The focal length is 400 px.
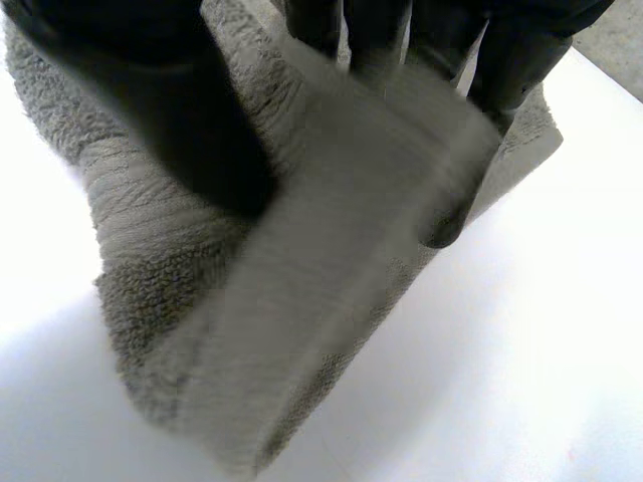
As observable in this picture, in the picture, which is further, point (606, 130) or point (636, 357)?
point (606, 130)

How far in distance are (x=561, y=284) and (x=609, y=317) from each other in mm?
40

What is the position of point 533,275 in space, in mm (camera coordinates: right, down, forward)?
(143, 25, 260)

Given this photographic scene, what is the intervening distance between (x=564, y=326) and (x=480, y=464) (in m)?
0.109

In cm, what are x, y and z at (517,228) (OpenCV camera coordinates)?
(13.9, -0.6, 27.5)

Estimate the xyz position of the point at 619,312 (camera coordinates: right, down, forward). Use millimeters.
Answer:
(209, 52, 271)

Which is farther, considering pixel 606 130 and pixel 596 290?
pixel 606 130

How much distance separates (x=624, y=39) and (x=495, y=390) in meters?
0.453

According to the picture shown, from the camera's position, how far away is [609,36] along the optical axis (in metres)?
0.447

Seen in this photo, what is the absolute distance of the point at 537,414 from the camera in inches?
8.55

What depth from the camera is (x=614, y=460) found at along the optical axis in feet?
0.725

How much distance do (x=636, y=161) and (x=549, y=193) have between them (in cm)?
14.5

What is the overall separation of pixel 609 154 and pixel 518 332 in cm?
23.9

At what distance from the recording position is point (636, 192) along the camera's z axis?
1.142ft

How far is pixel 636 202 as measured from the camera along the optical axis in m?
0.340

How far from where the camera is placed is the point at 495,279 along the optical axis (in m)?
0.247

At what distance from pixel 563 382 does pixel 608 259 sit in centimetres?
11.8

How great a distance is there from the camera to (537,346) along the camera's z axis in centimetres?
23.5

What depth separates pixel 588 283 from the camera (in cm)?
27.4

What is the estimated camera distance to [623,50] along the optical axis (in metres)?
0.444

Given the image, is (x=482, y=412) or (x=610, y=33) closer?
(x=482, y=412)
